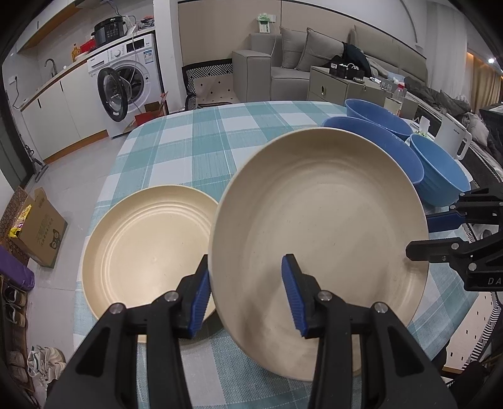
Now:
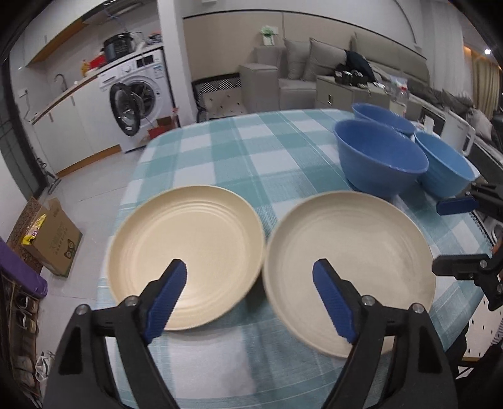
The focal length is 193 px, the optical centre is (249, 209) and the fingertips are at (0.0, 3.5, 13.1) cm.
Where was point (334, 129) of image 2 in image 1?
[324, 124]
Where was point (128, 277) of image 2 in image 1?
[102, 281]
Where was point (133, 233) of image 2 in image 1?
[107, 233]
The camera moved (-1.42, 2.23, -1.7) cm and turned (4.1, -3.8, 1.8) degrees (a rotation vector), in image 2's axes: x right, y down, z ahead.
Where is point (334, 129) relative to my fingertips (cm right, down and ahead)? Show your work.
Same point in image 1: (324, 124)
Lens distortion: too large to triangulate
Depth by eye ≈ 25.1 cm
Right of the camera ≈ 12.6 cm
Down from the camera ≈ -11.9 cm
Offset = (right, down, depth) − fingertips = (12.6, -11.9, 25.1) − (0.0, 3.5, 13.1) = (12.6, -15.4, 12.0) cm
Between the fingers? no
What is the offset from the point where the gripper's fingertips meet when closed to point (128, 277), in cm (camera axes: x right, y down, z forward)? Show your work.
Same point in image 1: (102, 281)
Lens distortion: too large to triangulate
Depth by eye ≈ 19.3 cm
Right of the camera ≈ -15.0 cm
Down from the camera ≈ 8.4 cm
Offset = (right, down, depth) − fingertips = (-15.0, 8.4, 19.3) − (0.0, 3.5, 13.1) = (-15.0, 4.9, 6.2) cm
Between the fingers? no
